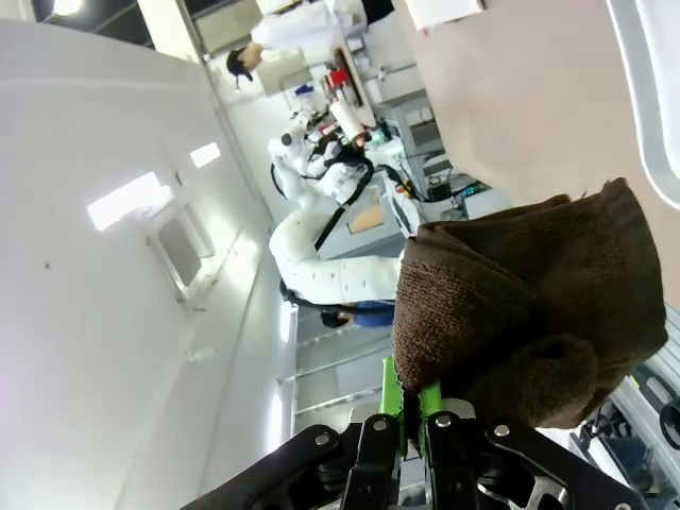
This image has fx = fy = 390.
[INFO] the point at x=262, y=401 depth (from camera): 3.47 metres
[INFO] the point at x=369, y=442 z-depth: 0.09 metres
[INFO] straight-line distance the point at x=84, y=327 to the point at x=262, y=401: 2.10 metres
